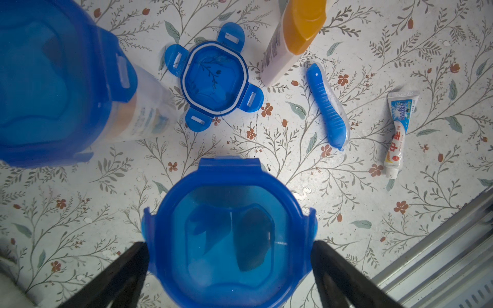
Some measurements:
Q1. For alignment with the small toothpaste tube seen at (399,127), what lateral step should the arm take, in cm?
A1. From here, 20.8 centimetres right.

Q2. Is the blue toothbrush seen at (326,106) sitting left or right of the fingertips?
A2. Easy: right.

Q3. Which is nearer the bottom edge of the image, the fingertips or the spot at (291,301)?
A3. The spot at (291,301) is nearer the bottom of the image than the fingertips.

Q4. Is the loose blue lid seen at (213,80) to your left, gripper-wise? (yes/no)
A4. Yes

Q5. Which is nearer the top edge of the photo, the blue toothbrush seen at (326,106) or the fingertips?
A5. The blue toothbrush seen at (326,106) is closer to the top edge than the fingertips.

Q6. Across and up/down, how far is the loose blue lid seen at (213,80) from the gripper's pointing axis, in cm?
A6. Shift 2.7 centimetres left and 6.6 centimetres up.

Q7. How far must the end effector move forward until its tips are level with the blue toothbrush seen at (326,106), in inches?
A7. 6.1 inches ahead.

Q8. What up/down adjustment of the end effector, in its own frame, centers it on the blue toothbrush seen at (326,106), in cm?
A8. It's 3.9 centimetres up in the gripper's frame.

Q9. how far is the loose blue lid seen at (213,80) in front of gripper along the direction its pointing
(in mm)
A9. 174 millimetres.

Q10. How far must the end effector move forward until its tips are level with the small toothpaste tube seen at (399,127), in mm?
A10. Something like 144 millimetres.

